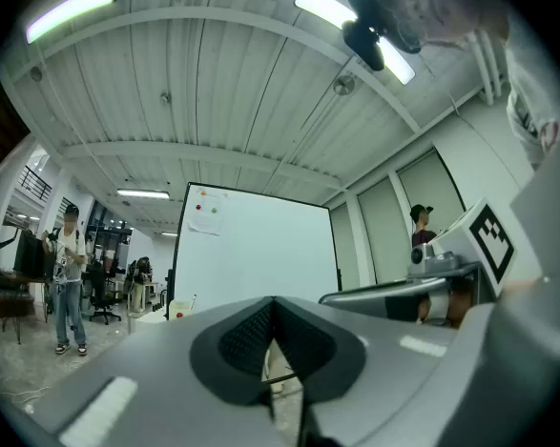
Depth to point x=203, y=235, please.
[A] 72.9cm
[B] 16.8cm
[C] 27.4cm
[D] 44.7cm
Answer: A
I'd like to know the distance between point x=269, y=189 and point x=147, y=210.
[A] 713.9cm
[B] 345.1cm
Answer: B
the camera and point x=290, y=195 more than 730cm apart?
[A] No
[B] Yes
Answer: A
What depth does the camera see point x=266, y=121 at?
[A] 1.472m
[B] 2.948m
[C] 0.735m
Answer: A
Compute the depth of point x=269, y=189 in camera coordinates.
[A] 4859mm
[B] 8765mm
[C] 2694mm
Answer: C
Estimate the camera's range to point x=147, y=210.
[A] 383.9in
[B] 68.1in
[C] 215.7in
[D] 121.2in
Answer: D
